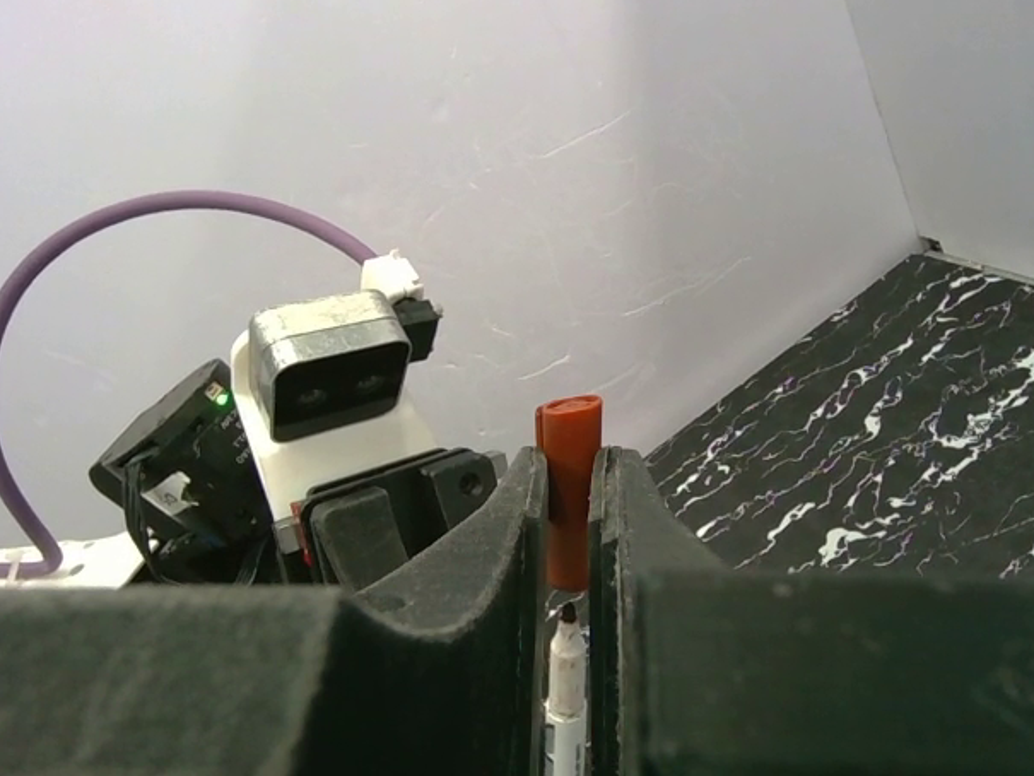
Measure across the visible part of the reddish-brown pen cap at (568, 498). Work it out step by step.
True size ≈ 3.6 cm
Endpoints: (568, 399), (568, 590)
Size in the image = 590 - 399 = 191 px
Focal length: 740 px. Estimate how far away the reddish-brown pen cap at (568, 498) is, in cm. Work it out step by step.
Depth = focal length * true size / size in the image = 740 * 3.6 / 191 = 13.9 cm
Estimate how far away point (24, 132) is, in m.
0.56
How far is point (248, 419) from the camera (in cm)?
23.4
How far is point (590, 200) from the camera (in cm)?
74.1
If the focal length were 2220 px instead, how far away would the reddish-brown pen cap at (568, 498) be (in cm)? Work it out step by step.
Depth = focal length * true size / size in the image = 2220 * 3.6 / 191 = 41.8 cm
